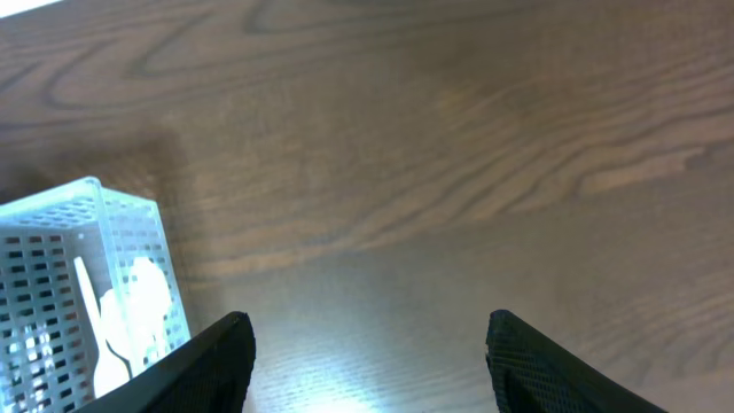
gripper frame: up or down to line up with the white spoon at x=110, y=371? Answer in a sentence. In the gripper frame, pointing straight at the white spoon at x=110, y=371 requires the gripper to move down.
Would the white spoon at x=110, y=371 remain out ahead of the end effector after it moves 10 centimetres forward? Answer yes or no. Yes
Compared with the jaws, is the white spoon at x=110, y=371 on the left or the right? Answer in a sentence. For alignment with the white spoon at x=110, y=371, the direction of travel is left.
